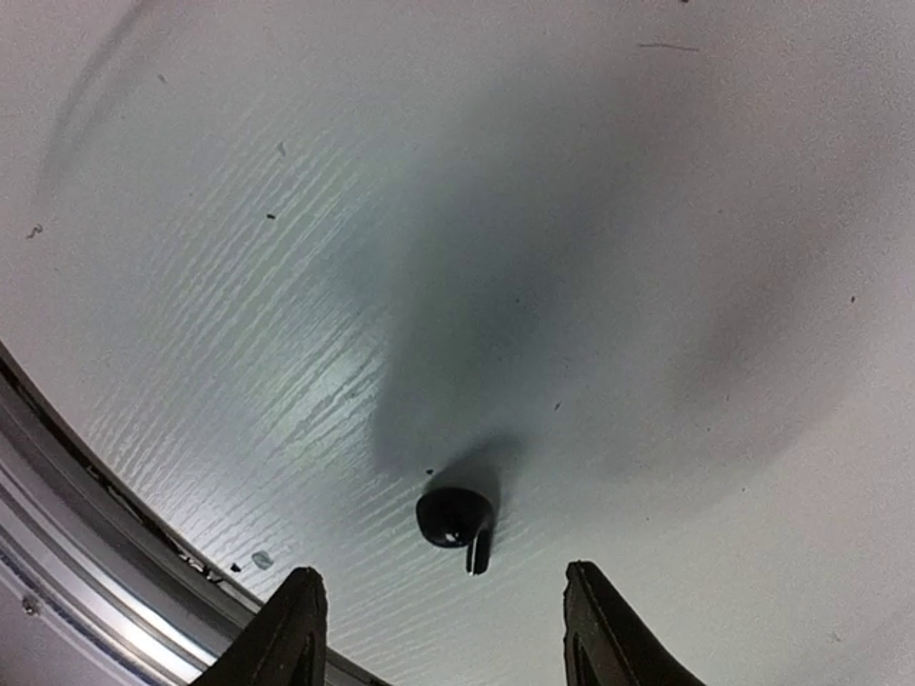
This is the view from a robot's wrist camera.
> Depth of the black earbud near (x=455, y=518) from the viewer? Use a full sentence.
The distance between the lens and the black earbud near (x=455, y=518) is 4 in.
